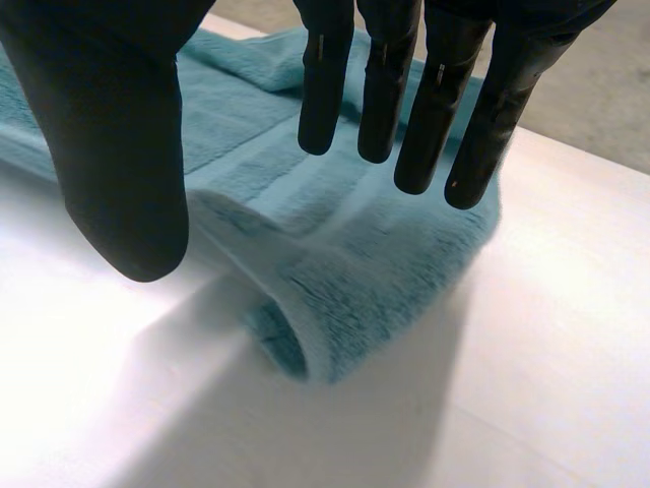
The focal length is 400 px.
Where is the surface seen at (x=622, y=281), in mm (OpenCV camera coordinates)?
(262, 35, 345)

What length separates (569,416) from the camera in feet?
0.795

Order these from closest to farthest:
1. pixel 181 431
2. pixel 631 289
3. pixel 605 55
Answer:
pixel 181 431
pixel 631 289
pixel 605 55

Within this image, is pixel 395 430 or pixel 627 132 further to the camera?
pixel 627 132

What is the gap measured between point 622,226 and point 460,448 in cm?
33.4

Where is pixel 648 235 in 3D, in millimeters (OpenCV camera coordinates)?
(336, -6, 407)

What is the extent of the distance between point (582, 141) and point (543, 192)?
0.189 meters

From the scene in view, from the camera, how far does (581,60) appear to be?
1.680ft

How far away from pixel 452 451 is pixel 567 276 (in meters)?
0.201

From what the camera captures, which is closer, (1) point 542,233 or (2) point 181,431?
(2) point 181,431

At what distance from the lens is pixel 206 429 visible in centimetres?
20.3

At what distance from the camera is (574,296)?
1.046 ft

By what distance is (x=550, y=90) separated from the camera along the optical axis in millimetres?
540

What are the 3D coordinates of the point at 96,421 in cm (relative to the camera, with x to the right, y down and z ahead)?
(-11.1, 8.9, 19.6)

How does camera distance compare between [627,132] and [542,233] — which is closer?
[542,233]

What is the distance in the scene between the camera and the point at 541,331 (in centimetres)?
28.5

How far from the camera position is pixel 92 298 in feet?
0.780

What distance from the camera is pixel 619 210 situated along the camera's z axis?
435 millimetres

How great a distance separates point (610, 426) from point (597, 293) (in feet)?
0.396

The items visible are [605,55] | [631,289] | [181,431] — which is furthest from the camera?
[605,55]

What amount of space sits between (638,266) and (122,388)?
0.428 m

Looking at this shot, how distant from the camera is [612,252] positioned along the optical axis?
37.3cm

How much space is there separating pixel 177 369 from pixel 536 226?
0.338 meters
